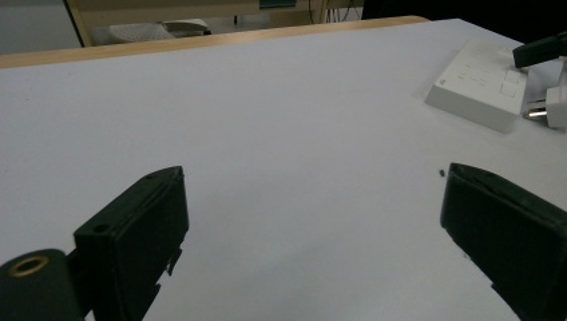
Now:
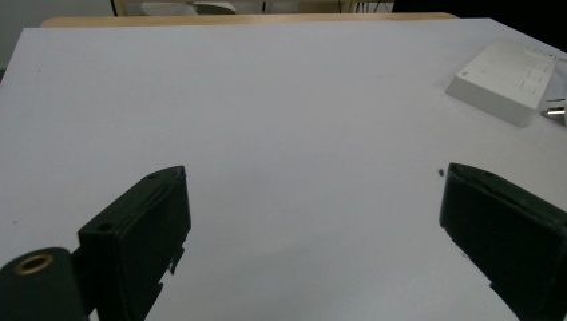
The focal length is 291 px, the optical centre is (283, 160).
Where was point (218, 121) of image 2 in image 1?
[181, 162]
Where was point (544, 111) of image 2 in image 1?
[526, 113]
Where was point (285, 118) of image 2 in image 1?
[256, 150]
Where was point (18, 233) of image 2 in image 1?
out of view
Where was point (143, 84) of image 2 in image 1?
[95, 127]
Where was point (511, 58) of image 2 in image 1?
[486, 60]
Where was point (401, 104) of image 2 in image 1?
[381, 121]
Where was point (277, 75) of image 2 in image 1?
[245, 101]
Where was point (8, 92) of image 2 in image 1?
out of view
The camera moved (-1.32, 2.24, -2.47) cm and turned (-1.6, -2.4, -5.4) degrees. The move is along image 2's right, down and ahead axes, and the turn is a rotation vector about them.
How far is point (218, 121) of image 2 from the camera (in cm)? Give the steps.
Match in image 1: (181, 162)
Lens distortion: small
Corrected for the turn = (181, 162) rotated by (1.6, 2.4, 5.4) degrees = (195, 145)
Disparity in y = 145 - 121 = 24 px
Pixels from centre = 145 - 160 = -15 px
Depth = (focal length × move down - pixels from centre × move ahead) / disparity = (291 × 2.24 - (-15) × (-2.47)) / 24 = (651.84 - 37.05) / 24 = 614.79 / 24 = 25.6 cm
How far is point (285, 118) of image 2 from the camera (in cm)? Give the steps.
Match in image 1: (256, 150)
Lens distortion: small
Corrected for the turn = (256, 150) rotated by (1.6, 2.4, 5.4) degrees = (270, 140)
Disparity in y = 140 - 118 = 22 px
Pixels from centre = 140 - 160 = -20 px
Depth = (focal length × move down - pixels from centre × move ahead) / disparity = (291 × 2.24 - (-20) × (-2.47)) / 22 = (651.84 - 49.4) / 22 = 602.44 / 22 = 27.4 cm
